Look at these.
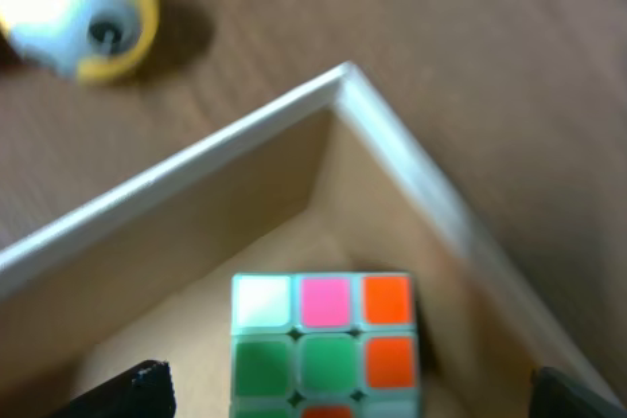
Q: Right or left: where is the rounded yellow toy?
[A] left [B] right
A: A
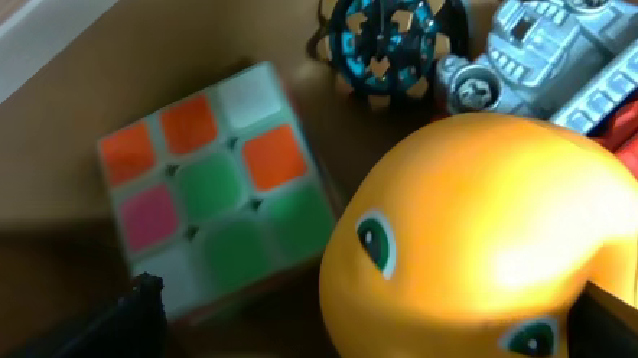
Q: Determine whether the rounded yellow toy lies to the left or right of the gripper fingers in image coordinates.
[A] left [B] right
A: B
